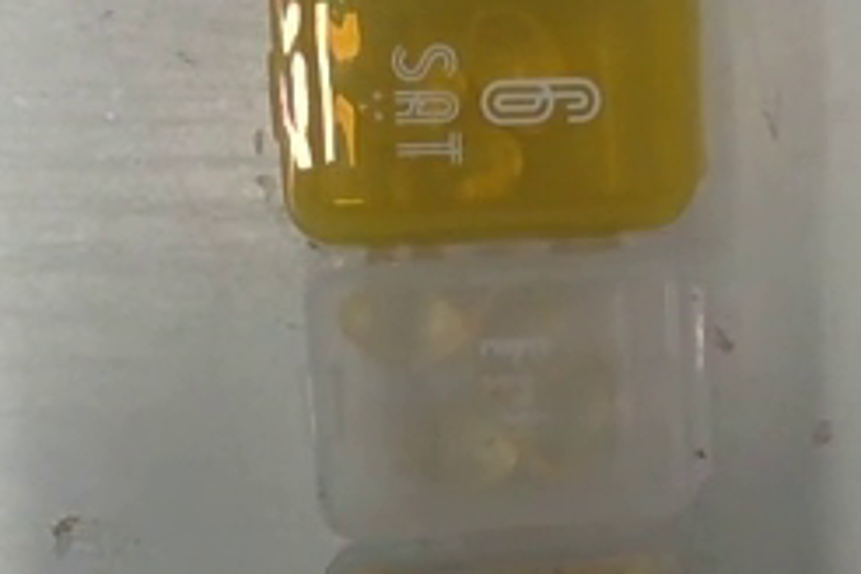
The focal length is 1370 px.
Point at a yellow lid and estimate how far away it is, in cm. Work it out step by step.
Position in the image: (484, 78)
Endpoints: (275, 91), (699, 72)
Span in the image = sqrt((699 - 275)^2 + (91 - 72)^2) = 424 px
Real span: about 4.1 cm
Depth = focal length * real span / span in the image = 1370 * 4.1 / 424 = 13.2 cm
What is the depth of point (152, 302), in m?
0.150
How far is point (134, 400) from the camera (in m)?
0.150
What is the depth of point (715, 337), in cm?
15.9
